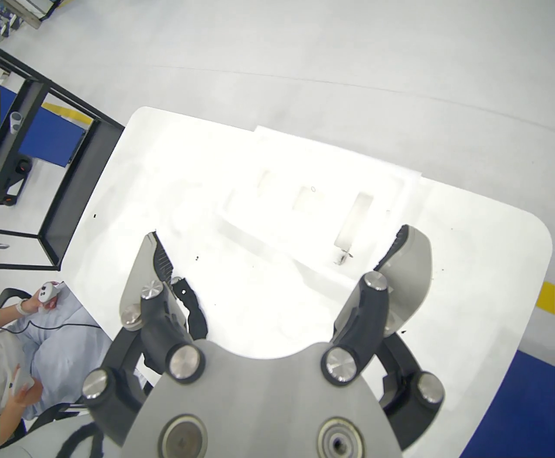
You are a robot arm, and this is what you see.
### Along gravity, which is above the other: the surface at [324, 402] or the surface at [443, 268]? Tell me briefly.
It's the surface at [324, 402].

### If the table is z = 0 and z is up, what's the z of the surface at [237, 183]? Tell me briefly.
It's 2.9 centimetres up.

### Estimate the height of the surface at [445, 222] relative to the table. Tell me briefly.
Its height is 0.0 centimetres.

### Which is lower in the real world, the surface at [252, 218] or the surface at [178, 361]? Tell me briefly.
It's the surface at [252, 218].

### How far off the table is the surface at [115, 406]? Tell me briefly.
Its height is 32.8 centimetres.

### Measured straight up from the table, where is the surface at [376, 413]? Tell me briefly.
Its height is 31.3 centimetres.

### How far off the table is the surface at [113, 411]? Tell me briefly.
It's 32.9 centimetres up.

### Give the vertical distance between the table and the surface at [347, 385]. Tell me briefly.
It's 31.2 centimetres up.

